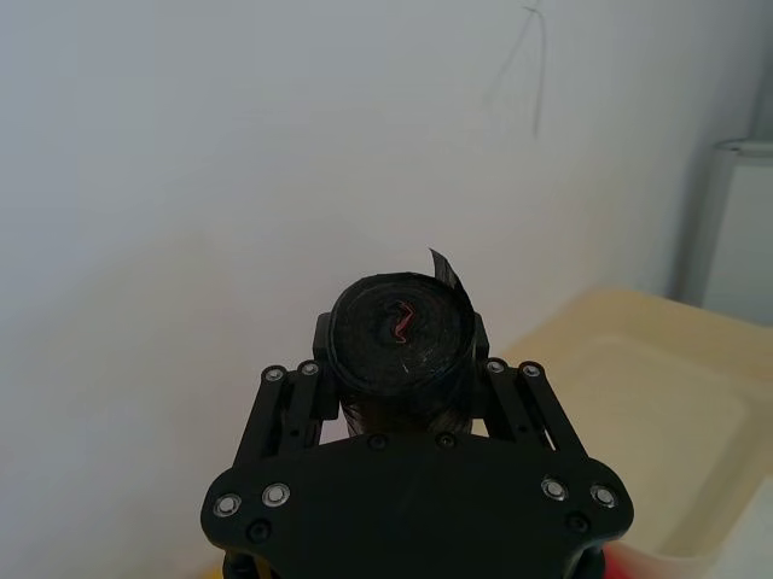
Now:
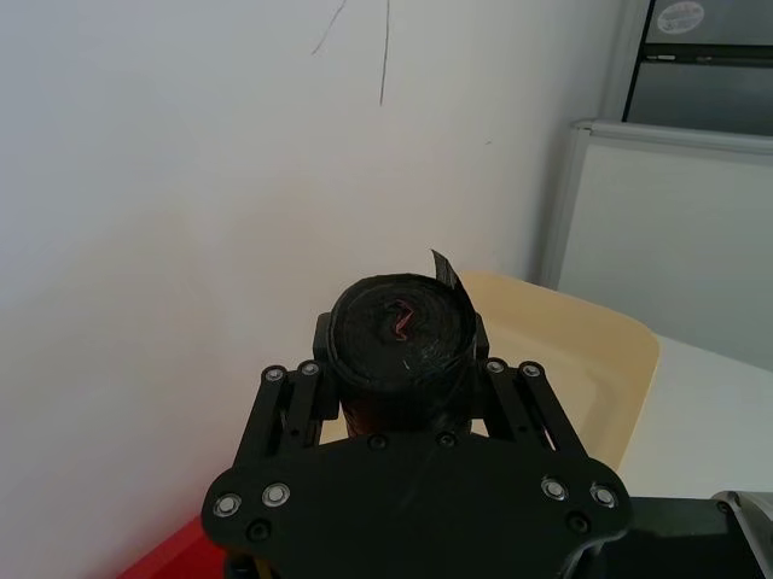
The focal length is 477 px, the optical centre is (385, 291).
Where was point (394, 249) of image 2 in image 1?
[535, 265]
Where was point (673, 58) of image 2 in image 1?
out of view
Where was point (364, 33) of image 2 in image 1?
[520, 82]
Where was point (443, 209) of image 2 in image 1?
[581, 230]
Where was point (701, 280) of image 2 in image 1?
out of view
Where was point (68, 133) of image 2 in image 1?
[325, 172]
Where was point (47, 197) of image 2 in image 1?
[310, 215]
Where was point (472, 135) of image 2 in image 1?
[611, 162]
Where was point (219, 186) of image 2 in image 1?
[409, 208]
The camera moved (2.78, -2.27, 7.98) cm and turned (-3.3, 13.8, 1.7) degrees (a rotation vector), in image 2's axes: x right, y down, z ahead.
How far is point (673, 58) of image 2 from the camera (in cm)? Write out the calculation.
Same point in image 1: out of view, so can't triangulate
Estimated depth ≈ 82.7 cm
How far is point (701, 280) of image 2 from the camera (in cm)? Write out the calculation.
Same point in image 1: out of view, so can't triangulate
Estimated depth ≈ 76.9 cm
